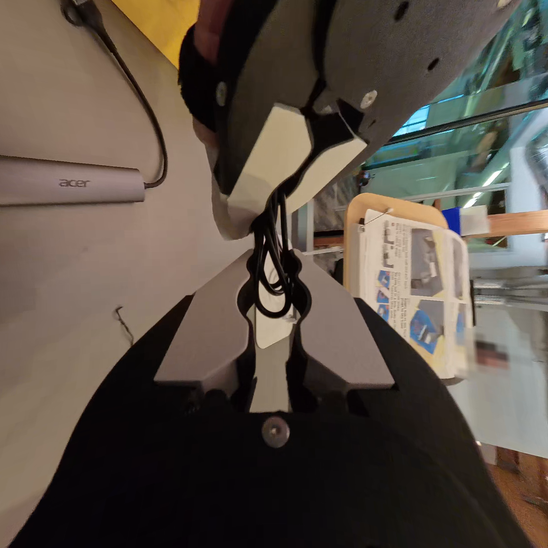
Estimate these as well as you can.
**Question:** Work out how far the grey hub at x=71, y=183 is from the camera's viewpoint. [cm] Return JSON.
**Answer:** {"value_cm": 16.3}

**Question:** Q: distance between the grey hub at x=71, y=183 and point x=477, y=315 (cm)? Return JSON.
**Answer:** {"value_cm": 507.0}

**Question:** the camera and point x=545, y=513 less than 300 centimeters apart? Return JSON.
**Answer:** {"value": false}

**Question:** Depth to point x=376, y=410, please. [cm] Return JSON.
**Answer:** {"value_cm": 5.7}

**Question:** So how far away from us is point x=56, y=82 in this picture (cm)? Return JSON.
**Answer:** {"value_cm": 16.9}

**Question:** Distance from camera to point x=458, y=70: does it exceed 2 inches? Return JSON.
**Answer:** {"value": true}

